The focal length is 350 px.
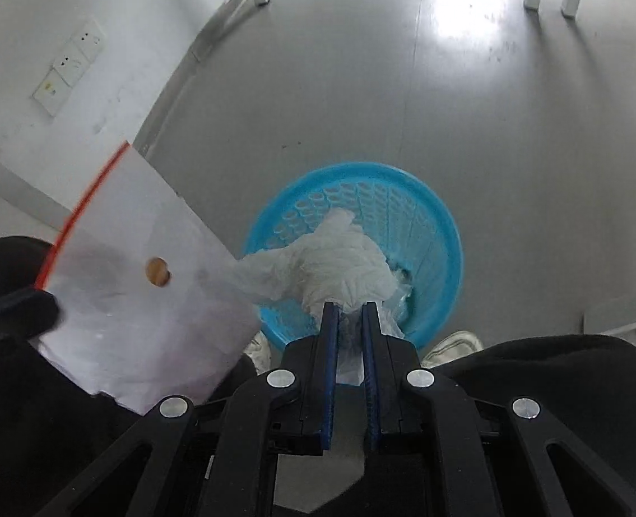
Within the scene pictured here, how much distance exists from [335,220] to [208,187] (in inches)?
28.98

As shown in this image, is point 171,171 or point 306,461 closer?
point 306,461

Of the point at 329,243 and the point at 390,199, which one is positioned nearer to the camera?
the point at 329,243

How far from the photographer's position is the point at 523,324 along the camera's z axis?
558 mm

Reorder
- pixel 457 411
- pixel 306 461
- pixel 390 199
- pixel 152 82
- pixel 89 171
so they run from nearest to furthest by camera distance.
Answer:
pixel 457 411, pixel 390 199, pixel 306 461, pixel 89 171, pixel 152 82

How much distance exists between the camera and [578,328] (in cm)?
52.2

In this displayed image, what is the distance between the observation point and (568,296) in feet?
1.793

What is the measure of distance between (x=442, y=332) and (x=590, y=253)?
0.370m

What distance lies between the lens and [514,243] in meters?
0.610

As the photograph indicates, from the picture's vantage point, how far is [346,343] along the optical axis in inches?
4.76

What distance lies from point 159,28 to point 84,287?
1.051 metres

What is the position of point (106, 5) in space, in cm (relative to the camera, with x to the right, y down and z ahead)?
(-57.9, -63.3, 58.3)

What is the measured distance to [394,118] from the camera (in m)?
0.767

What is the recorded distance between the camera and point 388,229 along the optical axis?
56.9 centimetres

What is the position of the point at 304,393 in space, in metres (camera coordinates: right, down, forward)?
(-0.004, 0.033, 0.080)

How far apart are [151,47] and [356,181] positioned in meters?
0.831

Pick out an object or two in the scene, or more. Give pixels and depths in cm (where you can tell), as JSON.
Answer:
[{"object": "clear zip bag", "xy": [147, 301]}, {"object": "crumpled white tissue", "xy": [333, 262], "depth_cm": 14.1}, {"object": "blue basket", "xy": [442, 234], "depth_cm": 40.5}]

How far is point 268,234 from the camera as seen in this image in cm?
47.4
